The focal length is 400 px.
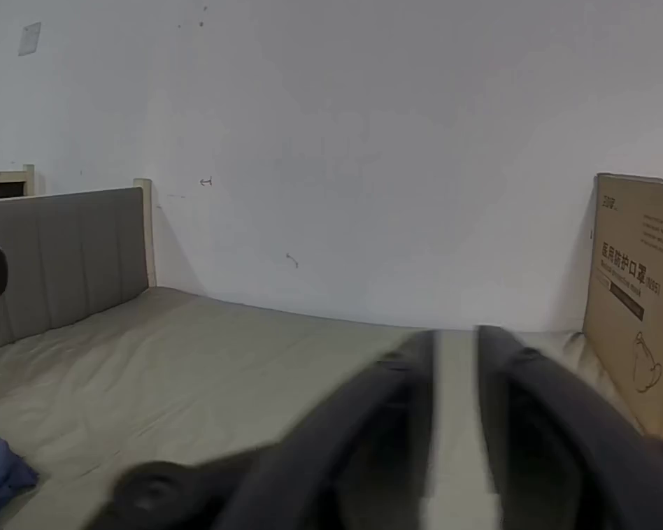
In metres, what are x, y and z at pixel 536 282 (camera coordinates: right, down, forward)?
(0.597, 0.075, 1.078)

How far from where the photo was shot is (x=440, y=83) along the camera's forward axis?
101.6cm

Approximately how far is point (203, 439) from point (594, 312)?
3.357 ft

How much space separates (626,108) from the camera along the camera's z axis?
84.6 cm

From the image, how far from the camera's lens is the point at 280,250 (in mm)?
1313

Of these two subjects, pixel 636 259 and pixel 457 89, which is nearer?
pixel 636 259

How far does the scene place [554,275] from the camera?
3.459ft

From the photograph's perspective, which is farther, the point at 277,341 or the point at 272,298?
the point at 272,298

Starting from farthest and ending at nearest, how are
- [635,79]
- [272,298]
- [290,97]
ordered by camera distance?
[272,298] > [290,97] > [635,79]

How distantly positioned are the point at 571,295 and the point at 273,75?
45.81 inches

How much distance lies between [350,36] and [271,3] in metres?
0.32

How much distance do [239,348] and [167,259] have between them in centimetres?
60.1

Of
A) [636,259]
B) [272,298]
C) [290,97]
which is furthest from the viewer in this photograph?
[272,298]

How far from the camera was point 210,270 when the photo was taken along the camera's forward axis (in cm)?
142.5

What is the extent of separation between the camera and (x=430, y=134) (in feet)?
3.49

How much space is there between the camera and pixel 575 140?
3.047 feet

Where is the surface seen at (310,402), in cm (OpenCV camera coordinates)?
(-5.8, 29.2, 84.1)

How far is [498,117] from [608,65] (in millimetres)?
379

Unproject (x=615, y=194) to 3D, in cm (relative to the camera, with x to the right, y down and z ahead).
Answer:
(71.1, -15.3, 81.5)

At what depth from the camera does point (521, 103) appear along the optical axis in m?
0.95

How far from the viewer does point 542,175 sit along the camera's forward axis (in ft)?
3.25

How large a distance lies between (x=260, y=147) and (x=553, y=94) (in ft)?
3.03

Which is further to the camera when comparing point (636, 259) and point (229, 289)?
point (229, 289)
